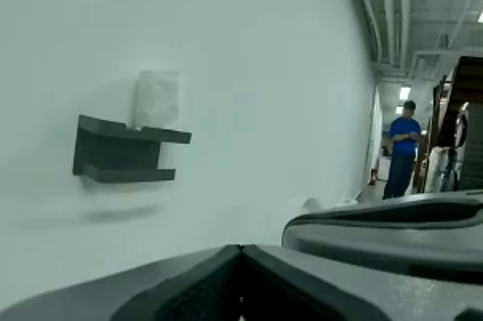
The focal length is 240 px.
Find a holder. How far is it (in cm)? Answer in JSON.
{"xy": [125, 152], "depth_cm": 42.8}
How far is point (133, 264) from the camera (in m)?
0.460
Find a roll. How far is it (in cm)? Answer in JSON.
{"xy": [155, 101], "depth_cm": 38.3}
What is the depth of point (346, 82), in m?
1.920
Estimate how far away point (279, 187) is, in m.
1.018
